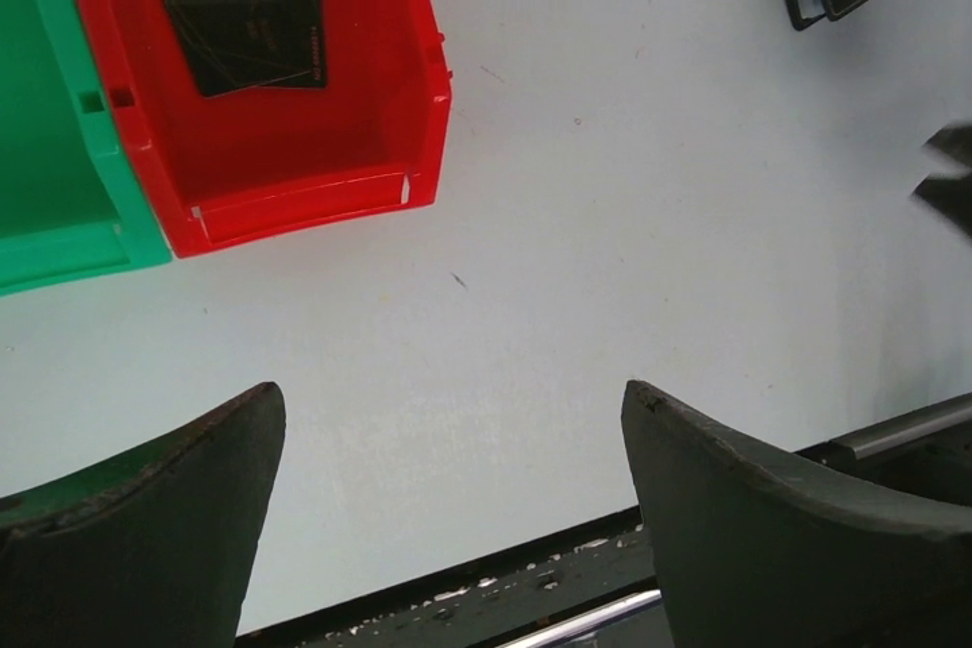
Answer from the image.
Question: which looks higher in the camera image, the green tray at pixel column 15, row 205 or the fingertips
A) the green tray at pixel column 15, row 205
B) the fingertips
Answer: A

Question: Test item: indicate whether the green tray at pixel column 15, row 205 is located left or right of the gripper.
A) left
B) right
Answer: A

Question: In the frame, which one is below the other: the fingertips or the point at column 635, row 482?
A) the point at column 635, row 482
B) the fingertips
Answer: A

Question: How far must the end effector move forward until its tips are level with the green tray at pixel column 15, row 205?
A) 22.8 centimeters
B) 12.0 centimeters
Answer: B

